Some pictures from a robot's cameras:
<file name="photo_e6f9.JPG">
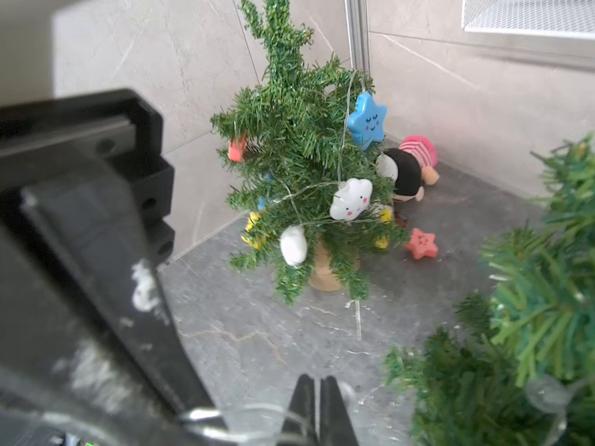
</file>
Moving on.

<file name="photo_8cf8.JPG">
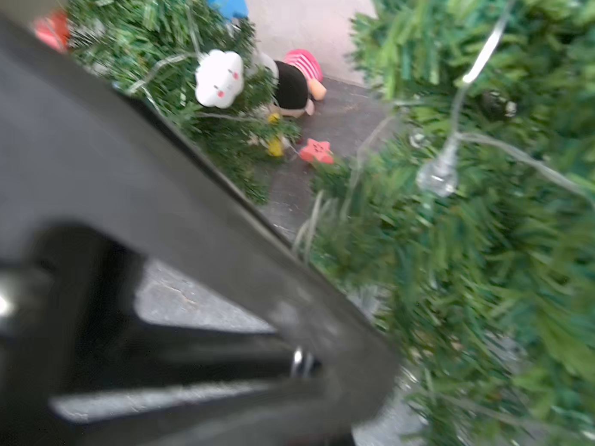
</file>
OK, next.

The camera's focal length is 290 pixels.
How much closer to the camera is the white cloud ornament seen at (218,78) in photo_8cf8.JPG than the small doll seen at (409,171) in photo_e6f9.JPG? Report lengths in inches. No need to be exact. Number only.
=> 12
